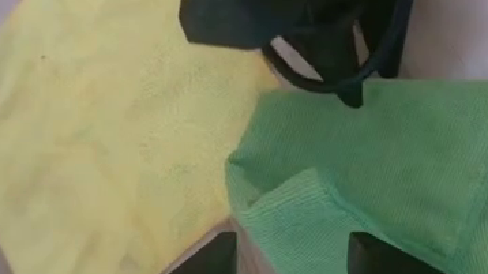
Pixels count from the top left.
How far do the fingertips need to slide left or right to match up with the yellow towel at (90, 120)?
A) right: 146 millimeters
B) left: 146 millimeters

B

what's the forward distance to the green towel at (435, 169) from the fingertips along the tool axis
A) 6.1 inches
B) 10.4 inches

A

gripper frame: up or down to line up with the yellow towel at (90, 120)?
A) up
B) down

B

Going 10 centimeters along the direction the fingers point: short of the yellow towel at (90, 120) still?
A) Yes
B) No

A

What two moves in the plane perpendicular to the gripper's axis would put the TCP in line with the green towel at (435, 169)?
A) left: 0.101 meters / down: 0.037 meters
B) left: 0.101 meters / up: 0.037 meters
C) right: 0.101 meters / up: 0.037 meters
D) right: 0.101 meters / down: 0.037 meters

D

